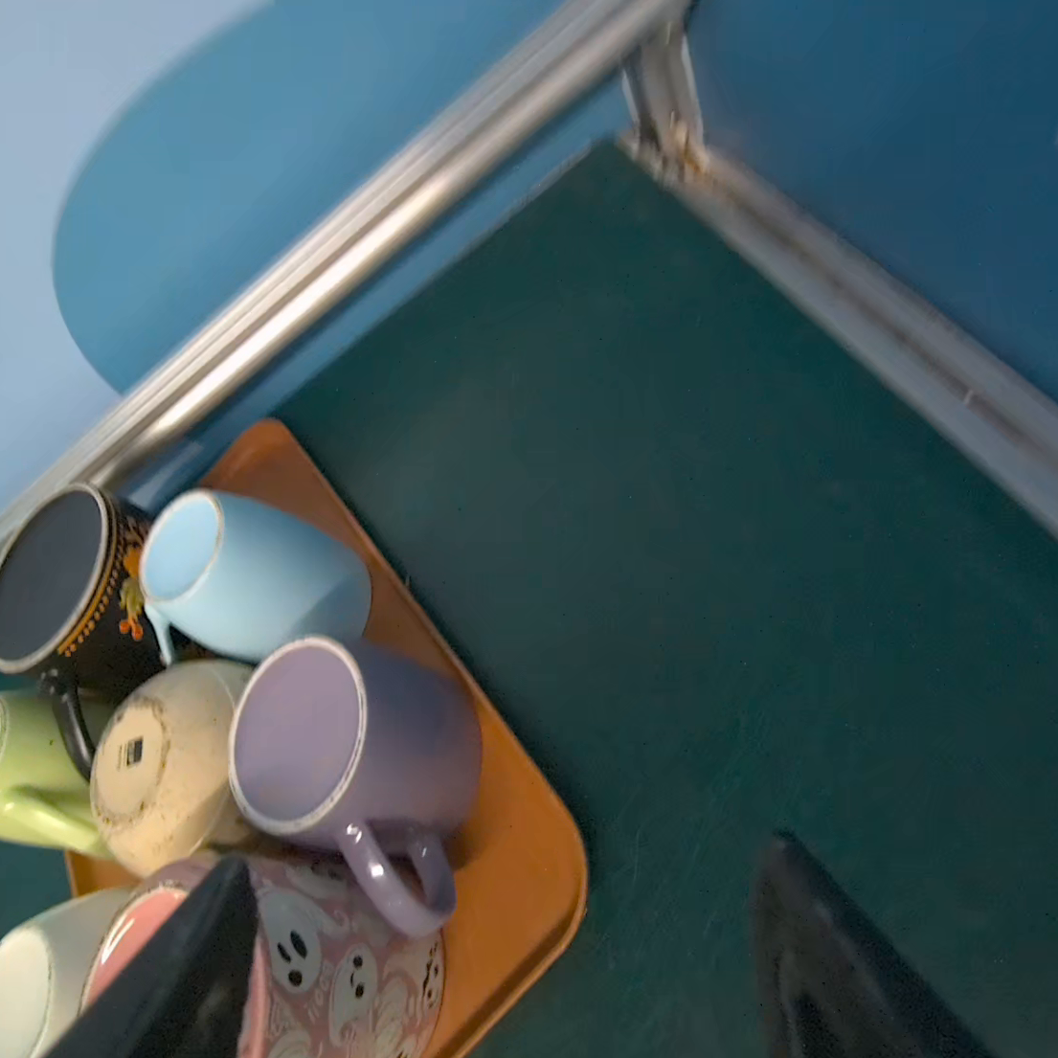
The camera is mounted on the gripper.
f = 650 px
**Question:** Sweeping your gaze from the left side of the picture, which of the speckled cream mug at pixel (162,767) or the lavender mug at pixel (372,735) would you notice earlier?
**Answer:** the speckled cream mug

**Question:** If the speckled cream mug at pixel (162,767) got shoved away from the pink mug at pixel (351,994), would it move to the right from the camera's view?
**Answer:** no

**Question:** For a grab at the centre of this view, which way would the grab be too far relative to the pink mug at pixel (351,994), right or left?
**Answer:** right

